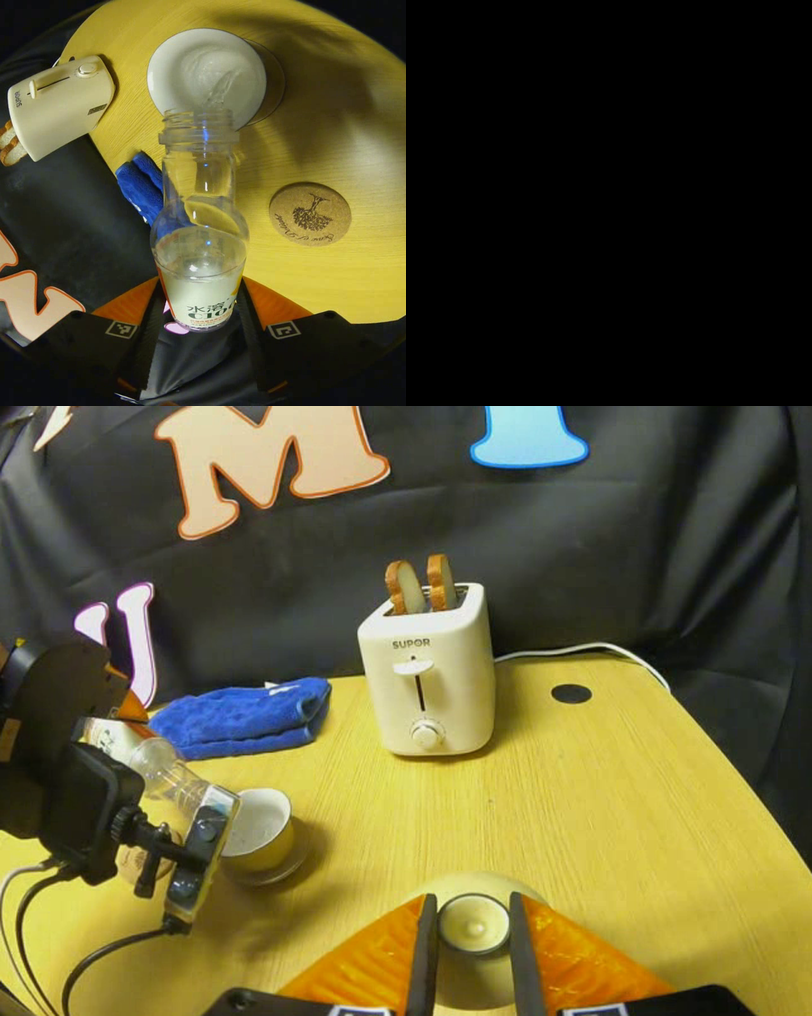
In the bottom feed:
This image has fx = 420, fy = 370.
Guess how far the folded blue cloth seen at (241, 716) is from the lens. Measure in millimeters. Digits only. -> 567
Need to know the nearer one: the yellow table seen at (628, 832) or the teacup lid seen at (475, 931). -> teacup lid
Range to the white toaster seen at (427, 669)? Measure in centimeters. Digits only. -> 36.2
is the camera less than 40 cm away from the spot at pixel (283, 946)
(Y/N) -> Y
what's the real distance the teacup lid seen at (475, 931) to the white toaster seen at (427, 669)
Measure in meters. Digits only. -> 0.273
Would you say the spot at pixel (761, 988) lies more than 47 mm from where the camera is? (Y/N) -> Y
